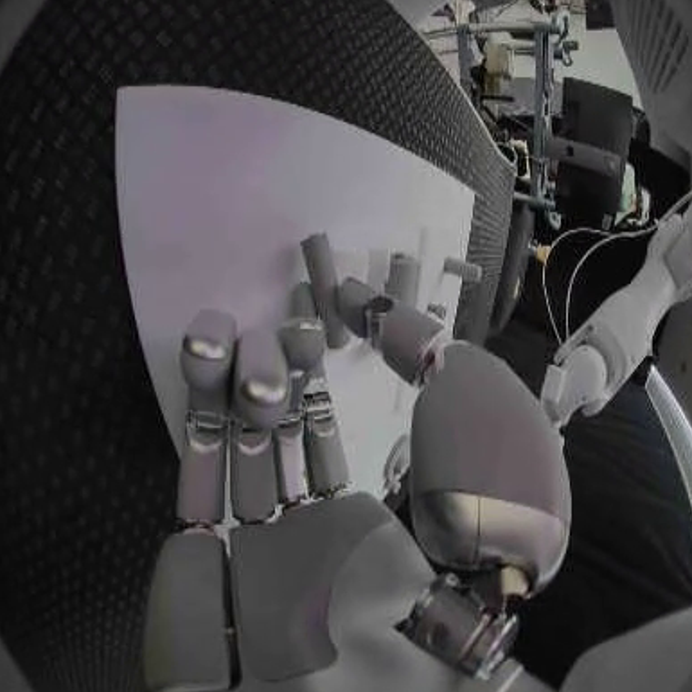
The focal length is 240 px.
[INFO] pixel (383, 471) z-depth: 32 centimeters
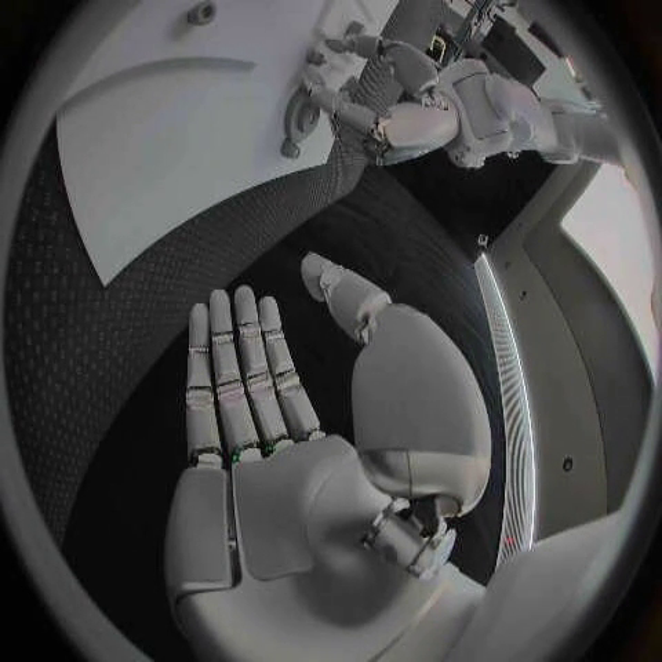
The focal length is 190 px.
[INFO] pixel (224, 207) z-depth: 18 centimeters
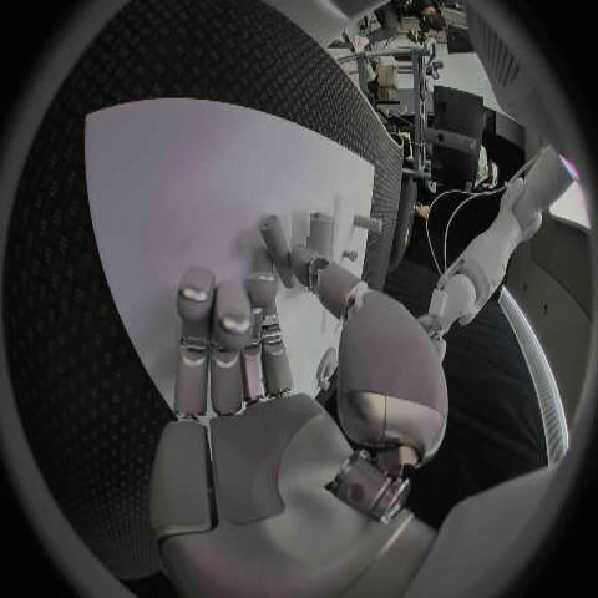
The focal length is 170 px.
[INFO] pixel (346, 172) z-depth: 21 centimeters
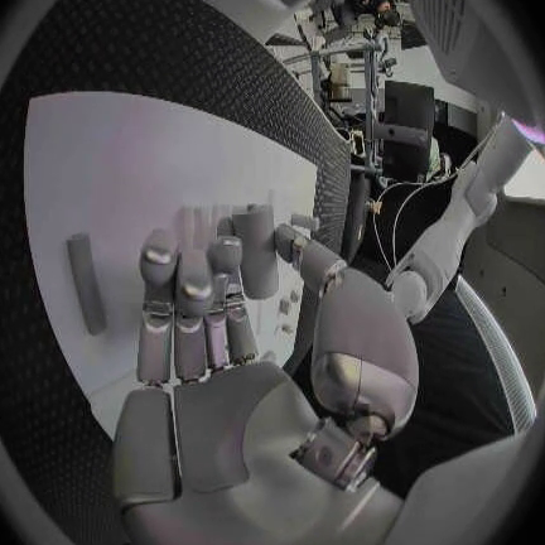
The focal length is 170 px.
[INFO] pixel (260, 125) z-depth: 16 centimeters
